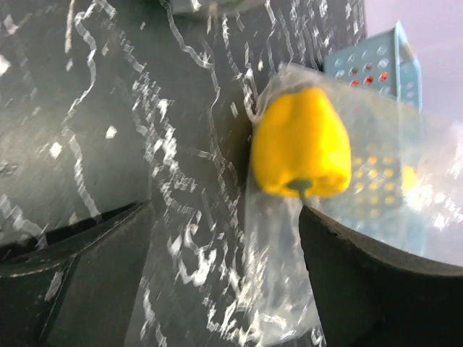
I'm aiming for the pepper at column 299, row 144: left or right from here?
right
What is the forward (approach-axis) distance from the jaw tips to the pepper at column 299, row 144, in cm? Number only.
6
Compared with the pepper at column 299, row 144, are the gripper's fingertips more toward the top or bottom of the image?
bottom
